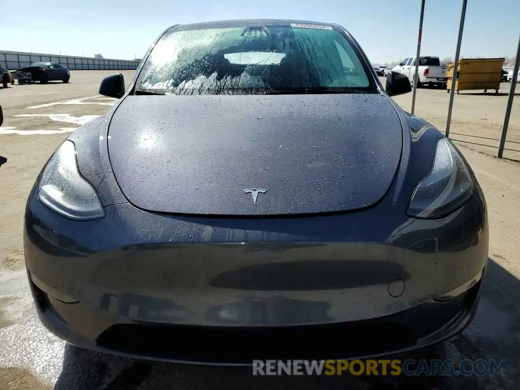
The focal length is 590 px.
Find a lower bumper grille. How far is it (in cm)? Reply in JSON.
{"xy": [255, 342], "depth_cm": 241.3}
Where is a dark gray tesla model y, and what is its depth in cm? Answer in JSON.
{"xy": [255, 207], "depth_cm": 244.6}
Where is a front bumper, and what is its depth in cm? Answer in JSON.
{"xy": [252, 283], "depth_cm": 232.9}
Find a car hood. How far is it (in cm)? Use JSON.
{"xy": [254, 152], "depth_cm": 279.0}
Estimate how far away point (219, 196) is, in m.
2.509
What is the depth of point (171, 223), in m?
2.402
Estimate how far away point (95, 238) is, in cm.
240.2
